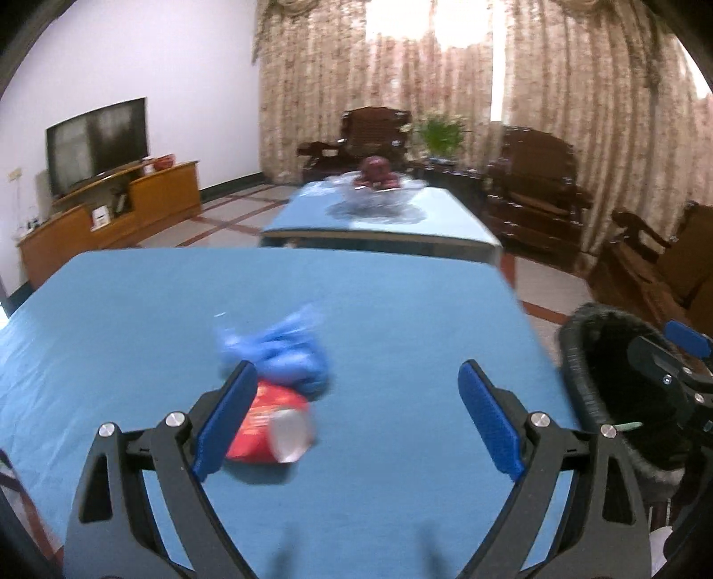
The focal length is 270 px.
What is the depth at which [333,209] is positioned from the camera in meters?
0.743

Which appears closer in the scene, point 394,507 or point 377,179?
point 394,507

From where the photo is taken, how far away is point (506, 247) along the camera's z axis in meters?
1.824

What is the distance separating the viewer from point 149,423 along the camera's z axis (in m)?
0.196

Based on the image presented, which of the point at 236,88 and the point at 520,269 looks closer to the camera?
the point at 520,269

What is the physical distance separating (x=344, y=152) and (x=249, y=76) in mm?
2066

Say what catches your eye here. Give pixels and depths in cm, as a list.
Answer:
- crushed red drink can (268, 428): 17.1 cm
- crumpled blue plastic bag (285, 352): 24.7 cm
- blue-clothed desk (401, 303): 38.2 cm

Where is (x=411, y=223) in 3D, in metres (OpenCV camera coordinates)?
(0.132, -0.173, 0.663)

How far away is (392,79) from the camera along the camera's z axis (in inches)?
85.69

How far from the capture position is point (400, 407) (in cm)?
24.2

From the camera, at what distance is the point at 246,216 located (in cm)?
234.4

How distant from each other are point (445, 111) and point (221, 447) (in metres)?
2.892

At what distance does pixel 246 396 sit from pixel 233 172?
3861 mm

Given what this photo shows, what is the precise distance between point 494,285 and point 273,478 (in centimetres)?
42.6

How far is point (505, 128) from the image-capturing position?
1.904 metres

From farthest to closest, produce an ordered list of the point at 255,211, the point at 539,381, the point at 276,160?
the point at 276,160
the point at 255,211
the point at 539,381

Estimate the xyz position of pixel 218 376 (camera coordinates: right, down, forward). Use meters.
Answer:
(-0.153, 0.092, 0.262)

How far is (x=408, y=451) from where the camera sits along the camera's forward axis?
203mm
